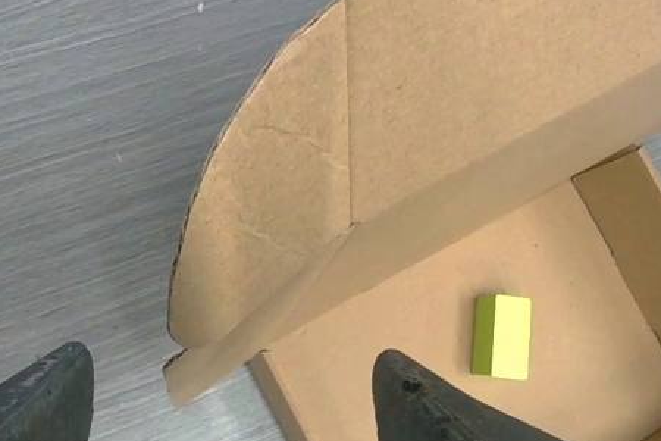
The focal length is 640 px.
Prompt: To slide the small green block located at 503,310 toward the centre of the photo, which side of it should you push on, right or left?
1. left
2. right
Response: 2

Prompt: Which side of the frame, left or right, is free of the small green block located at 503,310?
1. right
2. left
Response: 2

